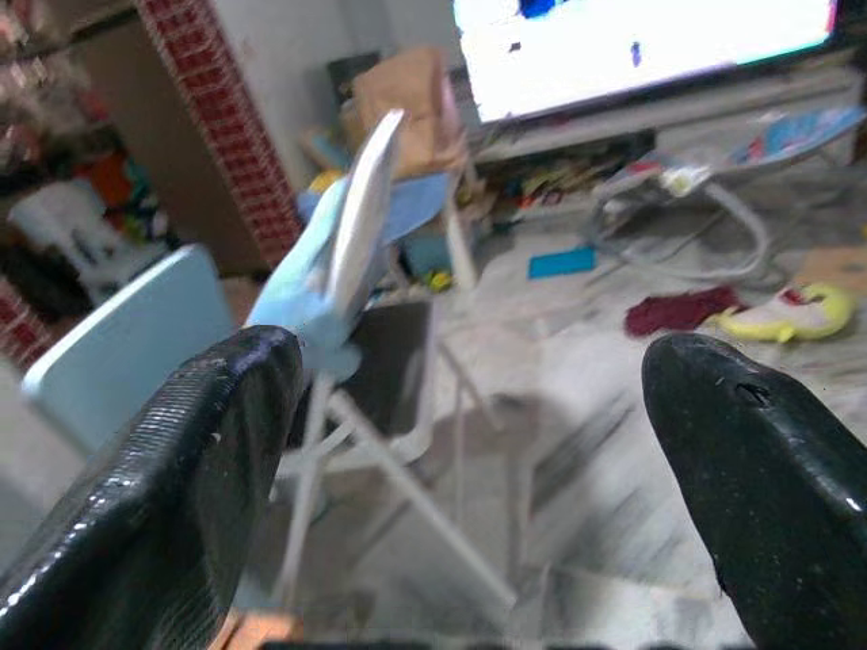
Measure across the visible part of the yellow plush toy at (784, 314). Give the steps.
Actual size: about 10.8 cm
Edges: (780, 292), (789, 340)
Size in pixels = sqrt((789 - 780)^2 + (340 - 292)^2) = 49 px
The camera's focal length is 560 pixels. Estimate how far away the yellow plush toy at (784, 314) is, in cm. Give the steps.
Depth = focal length * actual size / size in pixels = 560 * 10.8 / 49 = 123.4 cm
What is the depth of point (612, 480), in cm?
101.7
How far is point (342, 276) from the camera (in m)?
0.592
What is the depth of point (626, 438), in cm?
109.0
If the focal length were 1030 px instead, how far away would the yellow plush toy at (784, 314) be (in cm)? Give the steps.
Depth = focal length * actual size / size in pixels = 1030 * 10.8 / 49 = 227.0 cm
